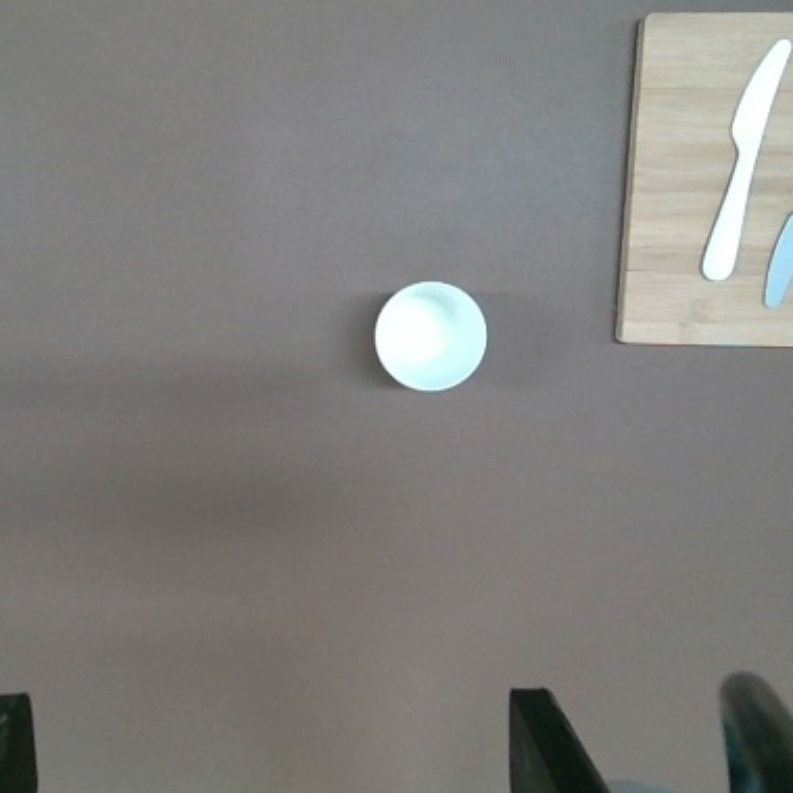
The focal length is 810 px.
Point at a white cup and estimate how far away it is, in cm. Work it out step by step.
Position in the image: (433, 326)
Edge pixels: (429, 282), (429, 391)
Apparent span = 391 − 282 = 109 px
Actual span ≈ 7.7 cm
Distance = focal length × actual span / apparent span = 810 × 7.7 / 109 = 57.2 cm
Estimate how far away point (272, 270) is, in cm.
64.0
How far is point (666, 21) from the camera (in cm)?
58.0
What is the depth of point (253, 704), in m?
0.710
